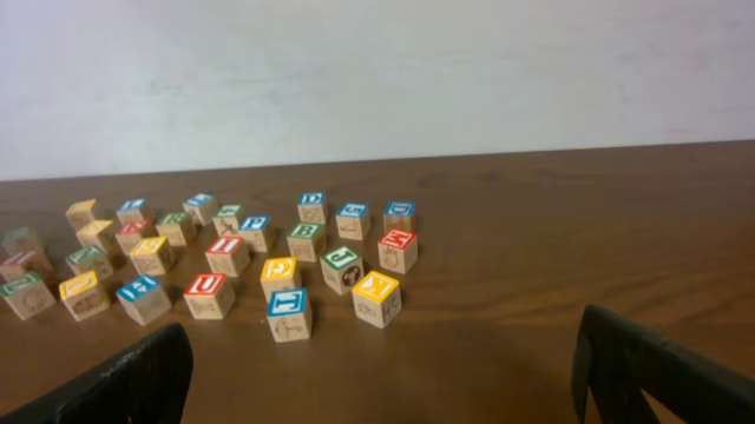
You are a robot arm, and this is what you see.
**Question:** Is the gap between the fingertips and the green-faced cube seen at (x=342, y=260) smaller than 20in? Return a boolean.
**Answer:** True

**Question:** Is the gap between the fingertips and the yellow block seen at (x=375, y=286) smaller than 4in? Return a boolean.
**Answer:** False

